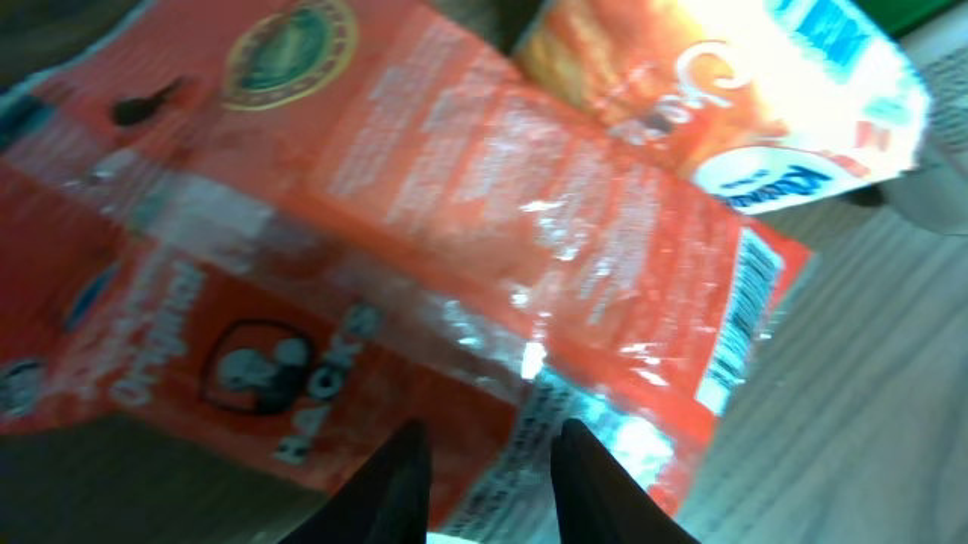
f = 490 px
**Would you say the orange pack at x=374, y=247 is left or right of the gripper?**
Left.

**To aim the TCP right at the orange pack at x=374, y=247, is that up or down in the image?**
Up.

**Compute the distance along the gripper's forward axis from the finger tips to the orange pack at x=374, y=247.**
0.9cm.

